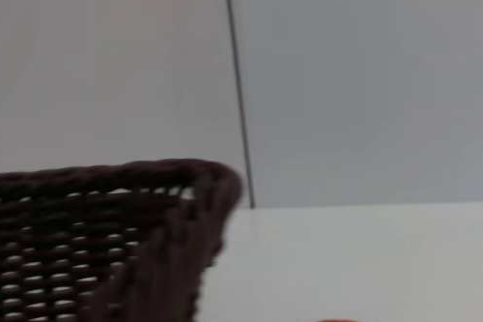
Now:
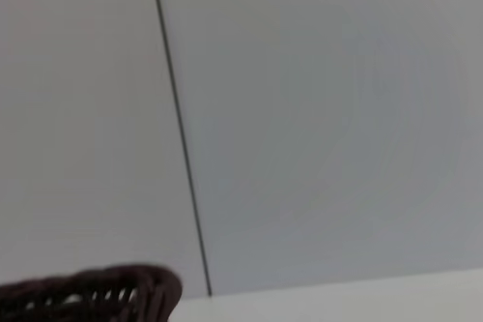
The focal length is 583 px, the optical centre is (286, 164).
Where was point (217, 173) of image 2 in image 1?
[265, 79]
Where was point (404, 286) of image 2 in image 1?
[453, 213]
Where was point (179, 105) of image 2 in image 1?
[229, 2]
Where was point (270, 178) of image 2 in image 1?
[321, 88]
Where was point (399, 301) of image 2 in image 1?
[447, 227]
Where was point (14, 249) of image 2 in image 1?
[54, 143]
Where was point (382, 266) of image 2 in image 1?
[431, 190]
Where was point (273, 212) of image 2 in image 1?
[321, 125]
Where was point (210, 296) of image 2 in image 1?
[252, 208]
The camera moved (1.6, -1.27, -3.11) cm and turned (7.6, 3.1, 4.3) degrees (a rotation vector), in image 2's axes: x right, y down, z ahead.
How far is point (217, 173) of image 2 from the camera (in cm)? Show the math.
Match in image 1: (265, 79)
Lens distortion: small
Without the rotation = (265, 79) rotated by (-7.6, -3.1, -4.3) degrees = (230, 160)
Shift in x = 230 - 217 = 13 px
Pixels from centre = 230 - 286 = -56 px
Depth = (focal length * move right - pixels from centre * move ahead) / shift = (583 * 1.6 - (-56) * (-3.11)) / 13 = (932.8 - 174.16) / 13 = 758.64 / 13 = 58.4 cm
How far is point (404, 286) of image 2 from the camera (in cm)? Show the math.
Match in image 1: (453, 213)
Lens distortion: small
Without the rotation = (453, 213) rotated by (-7.6, -3.1, -4.3) degrees = (428, 279)
Shift in x = 428 - 404 = 24 px
Pixels from centre = 428 - 286 = 142 px
Depth = (focal length * move right - pixels from centre * move ahead) / shift = (583 * 1.6 - 142 * (-3.11)) / 24 = (932.8 - (-441.62)) / 24 = 1374.42 / 24 = 57.3 cm
